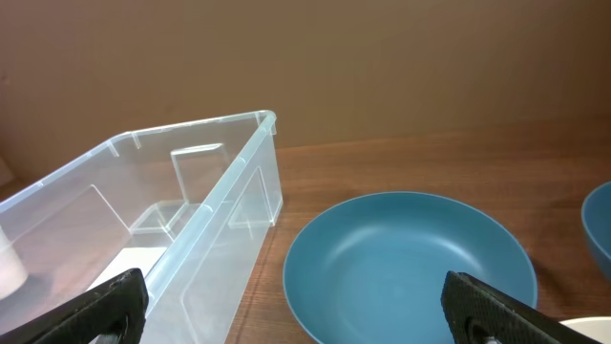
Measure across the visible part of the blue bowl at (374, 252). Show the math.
True span ≈ 20.1 cm
Edges: (284, 268), (532, 268)
Span in the image = 532 - 284 = 248 px
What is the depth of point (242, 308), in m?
0.315
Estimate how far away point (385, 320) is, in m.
0.271
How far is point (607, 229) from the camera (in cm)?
27.8
